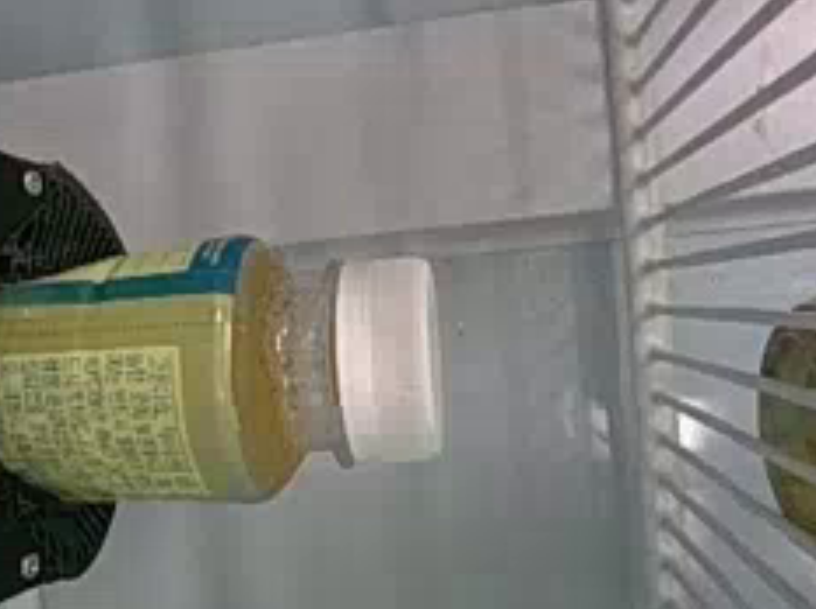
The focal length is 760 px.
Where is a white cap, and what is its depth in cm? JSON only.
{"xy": [386, 288], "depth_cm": 14.1}
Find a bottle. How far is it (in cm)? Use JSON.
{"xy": [148, 376], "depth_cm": 13.4}
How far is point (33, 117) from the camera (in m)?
0.330
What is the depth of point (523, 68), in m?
0.302
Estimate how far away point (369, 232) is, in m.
0.318
